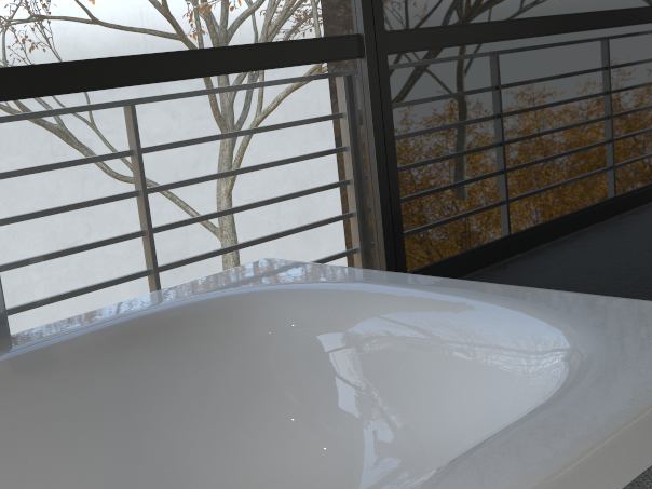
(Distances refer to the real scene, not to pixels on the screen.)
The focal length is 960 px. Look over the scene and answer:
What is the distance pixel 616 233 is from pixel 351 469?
151 cm

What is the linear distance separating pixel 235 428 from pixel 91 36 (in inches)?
115

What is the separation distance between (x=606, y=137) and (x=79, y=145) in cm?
1523

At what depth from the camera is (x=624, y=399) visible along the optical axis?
1362 millimetres

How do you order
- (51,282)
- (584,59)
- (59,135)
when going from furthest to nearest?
1. (59,135)
2. (51,282)
3. (584,59)

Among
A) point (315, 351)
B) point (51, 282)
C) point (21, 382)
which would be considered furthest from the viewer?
point (51, 282)

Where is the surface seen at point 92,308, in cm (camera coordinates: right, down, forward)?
(-106, 29, 433)

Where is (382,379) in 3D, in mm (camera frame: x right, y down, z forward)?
(122, 291, 2066)

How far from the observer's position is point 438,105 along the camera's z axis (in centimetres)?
354

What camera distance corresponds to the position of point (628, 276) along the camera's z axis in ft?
10.3

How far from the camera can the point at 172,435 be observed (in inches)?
81.1

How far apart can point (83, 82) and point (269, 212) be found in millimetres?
2430

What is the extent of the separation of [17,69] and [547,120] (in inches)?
67.3

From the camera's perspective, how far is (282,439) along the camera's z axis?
2.12 meters

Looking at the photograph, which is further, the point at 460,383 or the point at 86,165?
the point at 86,165

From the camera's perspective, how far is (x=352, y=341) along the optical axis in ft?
6.92

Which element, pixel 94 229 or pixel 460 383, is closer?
pixel 460 383

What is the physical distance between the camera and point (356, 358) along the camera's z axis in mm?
2105

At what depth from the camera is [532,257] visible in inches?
134

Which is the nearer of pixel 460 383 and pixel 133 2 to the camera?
pixel 460 383

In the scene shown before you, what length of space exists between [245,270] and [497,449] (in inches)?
51.0

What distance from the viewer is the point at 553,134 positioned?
323cm

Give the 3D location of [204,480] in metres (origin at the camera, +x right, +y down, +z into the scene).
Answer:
(-0.26, 0.51, 2.05)
